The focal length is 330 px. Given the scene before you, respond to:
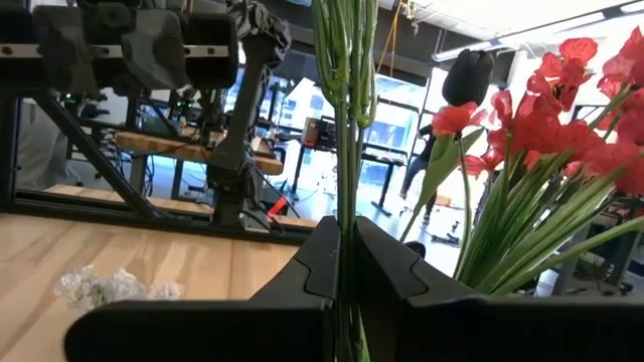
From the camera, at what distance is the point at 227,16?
283 mm

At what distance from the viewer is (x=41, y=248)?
446mm

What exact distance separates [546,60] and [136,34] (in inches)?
10.00

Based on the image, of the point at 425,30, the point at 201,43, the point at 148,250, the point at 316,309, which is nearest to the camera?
the point at 316,309

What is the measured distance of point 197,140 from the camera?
5.421 feet

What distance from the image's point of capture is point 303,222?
2.633ft

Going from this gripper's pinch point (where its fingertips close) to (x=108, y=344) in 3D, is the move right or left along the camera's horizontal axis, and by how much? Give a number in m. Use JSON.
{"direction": "left", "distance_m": 0.033}

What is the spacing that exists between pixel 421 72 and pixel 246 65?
4721mm

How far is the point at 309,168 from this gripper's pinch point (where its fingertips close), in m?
3.890

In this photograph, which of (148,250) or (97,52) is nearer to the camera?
(97,52)

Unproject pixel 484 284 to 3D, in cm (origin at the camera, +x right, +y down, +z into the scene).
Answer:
(8.8, 5.7, 17.5)

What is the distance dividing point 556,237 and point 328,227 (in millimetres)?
123

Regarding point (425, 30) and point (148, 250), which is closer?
point (148, 250)

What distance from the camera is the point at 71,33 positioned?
0.227m

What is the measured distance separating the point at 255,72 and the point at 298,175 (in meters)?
3.423

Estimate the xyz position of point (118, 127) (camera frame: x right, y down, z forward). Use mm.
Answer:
(-993, -250, 1600)

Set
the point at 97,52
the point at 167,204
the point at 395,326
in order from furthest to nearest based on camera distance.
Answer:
1. the point at 167,204
2. the point at 97,52
3. the point at 395,326

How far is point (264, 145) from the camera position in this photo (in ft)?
6.621

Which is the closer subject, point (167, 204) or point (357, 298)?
point (357, 298)

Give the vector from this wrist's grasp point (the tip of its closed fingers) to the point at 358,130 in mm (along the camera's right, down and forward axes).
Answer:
(1, -33, -9)

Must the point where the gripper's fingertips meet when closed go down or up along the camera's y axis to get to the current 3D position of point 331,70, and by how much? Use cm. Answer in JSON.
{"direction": "up", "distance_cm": 5.1}

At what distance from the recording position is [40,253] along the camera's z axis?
1.427ft

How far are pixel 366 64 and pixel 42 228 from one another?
1.986 feet

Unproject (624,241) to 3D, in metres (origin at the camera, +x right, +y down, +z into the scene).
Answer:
(2.716, 0.571, 2.898)

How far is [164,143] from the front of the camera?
1.538m

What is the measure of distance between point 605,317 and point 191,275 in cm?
49.8

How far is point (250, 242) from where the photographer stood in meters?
0.624
